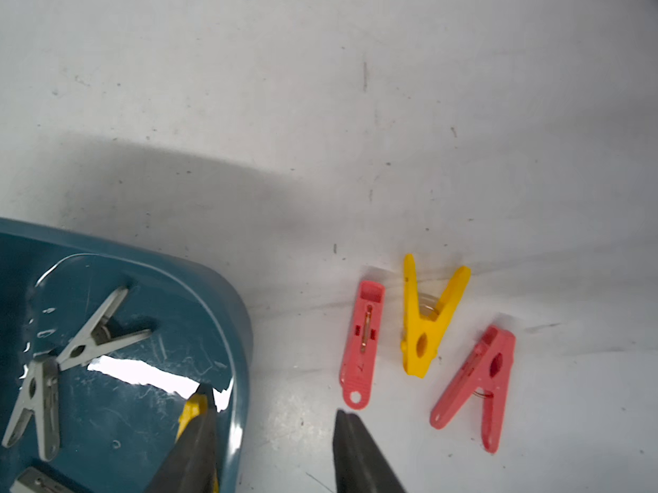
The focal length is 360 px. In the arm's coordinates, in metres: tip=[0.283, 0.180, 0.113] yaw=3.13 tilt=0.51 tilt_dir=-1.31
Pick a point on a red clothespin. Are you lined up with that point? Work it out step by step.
Red clothespin: pixel (484, 373)
Going straight down, the gripper lands at: (306, 336)
Offset right in the picture ≈ 0.085 m
Offset up in the picture ≈ -0.010 m
Picture right, in the arm's axes = (cos(yaw), sin(yaw)) = (cos(3.13), sin(3.13)) = (-1.000, 0.012)
Picture up, in the arm's axes = (-sin(yaw), cos(yaw)) = (-0.012, -1.000)
Move = offset right × picture right + offset up × picture up = 0.085 × (-1.000, 0.012) + (-0.010) × (-0.012, -1.000) = (-0.085, 0.011) m
New position = tip + move = (0.283, 0.180) + (-0.085, 0.011) = (0.198, 0.191) m
Distance to move = √((-0.085)² + 0.011²) = 0.086 m
Lined up (within 0.02 m)? 0.086 ≥ 0.02, so no
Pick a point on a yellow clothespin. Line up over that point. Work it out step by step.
Yellow clothespin: pixel (424, 329)
Going straight down, the gripper lands at: (306, 336)
Offset right in the picture ≈ 0.058 m
Offset up in the picture ≈ 0.009 m
Picture right, in the arm's axes = (cos(yaw), sin(yaw)) = (cos(3.13), sin(3.13)) = (-1.000, 0.012)
Picture up, in the arm's axes = (-sin(yaw), cos(yaw)) = (-0.012, -1.000)
Move = offset right × picture right + offset up × picture up = 0.058 × (-1.000, 0.012) + 0.009 × (-0.012, -1.000) = (-0.058, -0.008) m
New position = tip + move = (0.283, 0.180) + (-0.058, -0.008) = (0.225, 0.172) m
Distance to move = √((-0.058)² + (-0.008)²) = 0.059 m
Already lined up (within 0.02 m)? 0.059 ≥ 0.02, so no
